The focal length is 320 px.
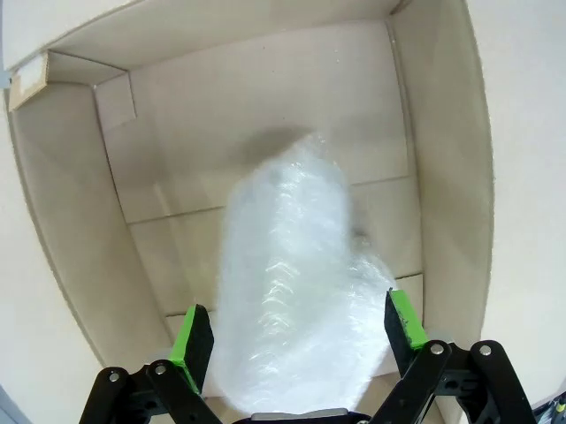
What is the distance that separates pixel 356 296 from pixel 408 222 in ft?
0.30

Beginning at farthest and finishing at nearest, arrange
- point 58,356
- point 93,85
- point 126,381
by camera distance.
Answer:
point 93,85
point 58,356
point 126,381

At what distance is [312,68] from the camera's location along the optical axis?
21.5 cm

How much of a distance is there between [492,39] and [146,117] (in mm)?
237

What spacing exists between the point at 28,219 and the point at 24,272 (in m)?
0.04

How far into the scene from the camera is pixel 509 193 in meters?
0.13

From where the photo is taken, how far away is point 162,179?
0.24m

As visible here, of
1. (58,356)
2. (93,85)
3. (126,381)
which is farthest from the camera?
(93,85)

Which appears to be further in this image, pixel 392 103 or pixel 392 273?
pixel 392 273

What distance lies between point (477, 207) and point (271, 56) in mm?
170

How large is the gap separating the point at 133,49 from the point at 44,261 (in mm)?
145

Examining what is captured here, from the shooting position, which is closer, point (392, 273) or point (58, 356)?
point (58, 356)

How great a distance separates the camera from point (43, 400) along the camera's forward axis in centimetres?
17.9

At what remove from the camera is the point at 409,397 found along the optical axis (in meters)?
0.07

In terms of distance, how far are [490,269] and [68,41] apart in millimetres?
261

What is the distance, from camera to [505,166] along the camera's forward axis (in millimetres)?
131

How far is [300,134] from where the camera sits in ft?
0.76

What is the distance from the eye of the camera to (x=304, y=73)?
0.22 meters

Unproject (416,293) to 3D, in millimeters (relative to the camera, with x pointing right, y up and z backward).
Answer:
(123, -71, -268)

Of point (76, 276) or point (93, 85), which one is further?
point (93, 85)

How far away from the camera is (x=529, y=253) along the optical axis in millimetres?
144

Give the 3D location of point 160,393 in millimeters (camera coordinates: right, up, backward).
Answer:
(-38, -56, -84)

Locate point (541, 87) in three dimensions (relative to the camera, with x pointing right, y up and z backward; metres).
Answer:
(0.133, 0.066, -0.115)
